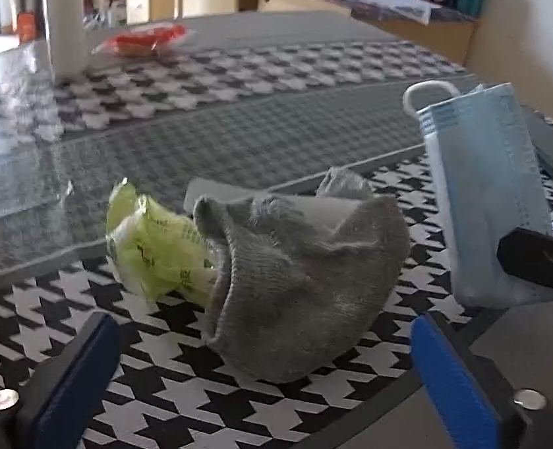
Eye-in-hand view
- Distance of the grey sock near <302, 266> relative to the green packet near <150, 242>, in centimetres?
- approx 5.6 centimetres
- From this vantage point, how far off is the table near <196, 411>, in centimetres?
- Around 13.2 centimetres.
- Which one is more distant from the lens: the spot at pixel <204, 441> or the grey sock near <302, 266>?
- It's the grey sock near <302, 266>.
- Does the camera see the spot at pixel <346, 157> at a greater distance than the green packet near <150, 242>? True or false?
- True.
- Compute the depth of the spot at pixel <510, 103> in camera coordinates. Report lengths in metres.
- It's roughly 0.136 metres from the lens.
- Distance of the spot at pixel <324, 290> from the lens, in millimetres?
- Roughly 144 millimetres from the viewpoint.
